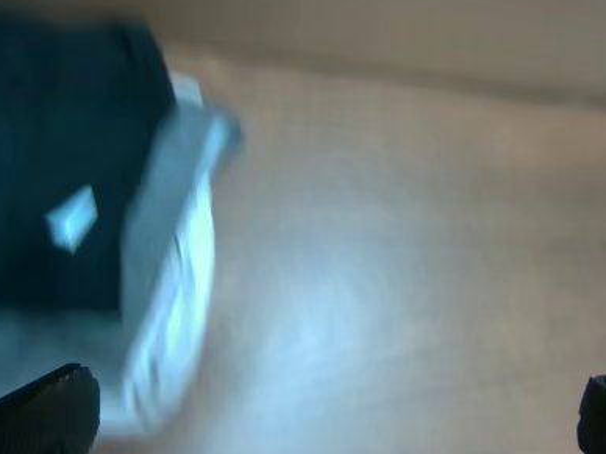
lateral correction for the black cloth seen at (5,105) = left
the small white label seen at (71,220) sideways correction (millimeters) = 149 left
the small white label seen at (71,220) observed depth (millimeters) = 278
